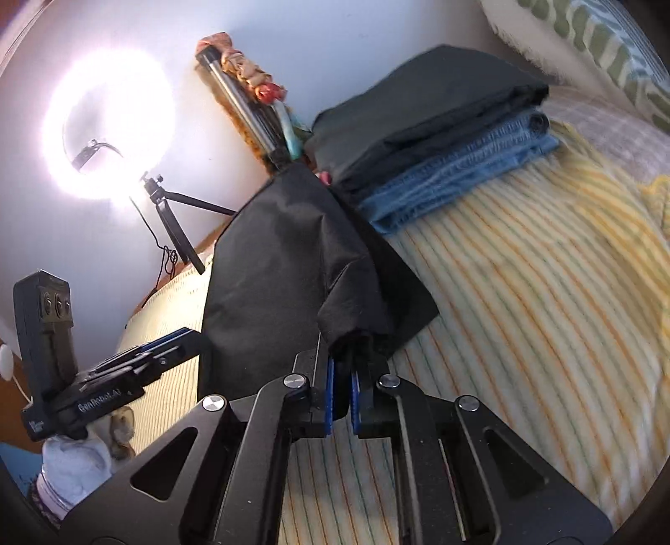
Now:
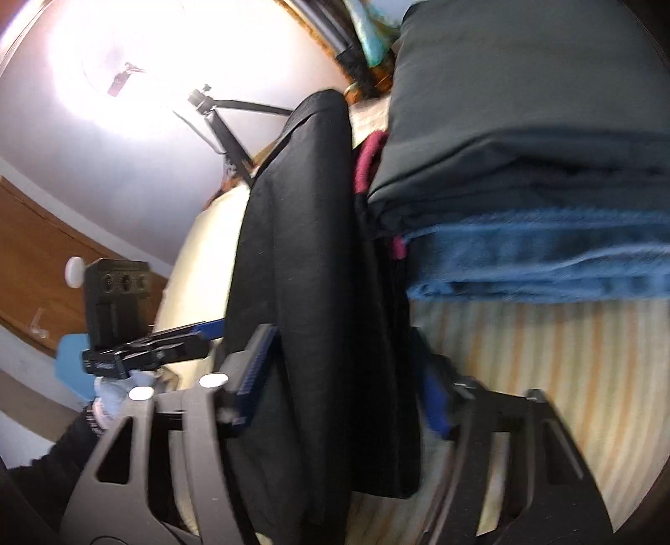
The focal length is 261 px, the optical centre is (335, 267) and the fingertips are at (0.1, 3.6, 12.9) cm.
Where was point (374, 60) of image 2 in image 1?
[295, 155]
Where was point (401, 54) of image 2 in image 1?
[319, 144]
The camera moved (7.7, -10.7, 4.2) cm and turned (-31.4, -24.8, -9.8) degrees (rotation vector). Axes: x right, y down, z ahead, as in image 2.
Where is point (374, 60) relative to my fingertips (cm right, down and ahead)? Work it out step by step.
Match in image 1: (295, 155)
Lens distortion: too large to triangulate
Estimated depth ≈ 20.8 cm
Right of the camera ≈ 4.2 cm
Down from the camera ≈ -21.7 cm
Offset = (right, down, depth) − fingertips = (4.2, -21.7, 20.8) − (0.1, 3.6, 12.9) = (4.1, -25.3, 7.9) cm
Would closing now pinch that exact spot? no
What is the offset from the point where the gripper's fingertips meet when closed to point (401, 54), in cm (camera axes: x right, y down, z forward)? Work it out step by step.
Match in image 1: (319, 144)
Lens distortion: too large to triangulate
Estimated depth ≈ 14.7 cm
Right of the camera ≈ 5.2 cm
Down from the camera ≈ -16.5 cm
Offset = (right, down, depth) − fingertips = (5.2, -16.5, 14.7) − (0.1, 3.6, 12.9) = (5.1, -20.1, 1.8) cm
Would closing now pinch that exact spot? no
